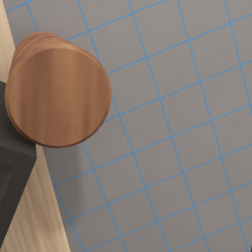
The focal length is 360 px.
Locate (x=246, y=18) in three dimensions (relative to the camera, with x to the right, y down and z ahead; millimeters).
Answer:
(60, -54, 194)

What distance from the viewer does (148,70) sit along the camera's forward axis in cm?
18.8

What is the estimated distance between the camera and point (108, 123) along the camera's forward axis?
0.625ft

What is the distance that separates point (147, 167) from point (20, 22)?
10.2 centimetres

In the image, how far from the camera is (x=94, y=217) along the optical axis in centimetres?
20.4

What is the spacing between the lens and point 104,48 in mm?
179

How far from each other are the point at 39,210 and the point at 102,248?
0.148ft

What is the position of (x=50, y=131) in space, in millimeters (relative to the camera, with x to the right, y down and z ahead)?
(-20, 2, 97)

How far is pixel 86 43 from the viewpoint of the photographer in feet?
0.576

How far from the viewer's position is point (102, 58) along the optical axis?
0.590 feet

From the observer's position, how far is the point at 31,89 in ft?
0.302

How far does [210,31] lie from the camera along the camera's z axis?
0.627 feet
